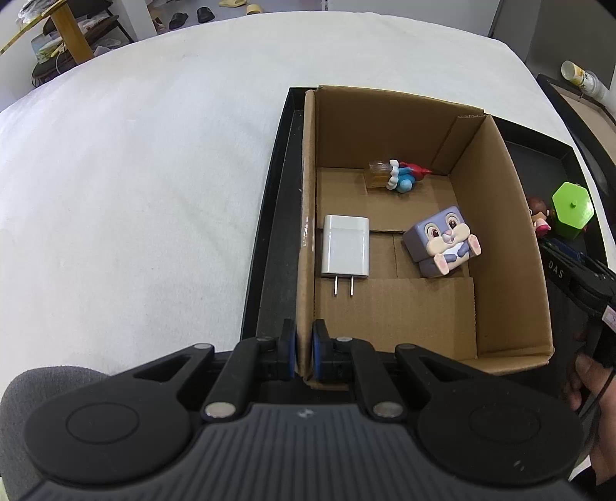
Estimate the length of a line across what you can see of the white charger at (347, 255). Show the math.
Real span ≈ 3.5 cm
Endpoints: (322, 254), (369, 257)
Span in pixels = sqrt((369 - 322)^2 + (257 - 254)^2) = 47 px
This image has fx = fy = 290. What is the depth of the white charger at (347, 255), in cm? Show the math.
Depth = focal length * real span / span in pixels = 290 * 3.5 / 47 = 21.6 cm
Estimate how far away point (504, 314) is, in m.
0.169
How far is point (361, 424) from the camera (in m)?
0.055
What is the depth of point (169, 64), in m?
0.399
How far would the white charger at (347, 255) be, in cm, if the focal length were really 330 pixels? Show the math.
Depth = focal length * real span / span in pixels = 330 * 3.5 / 47 = 24.6 cm
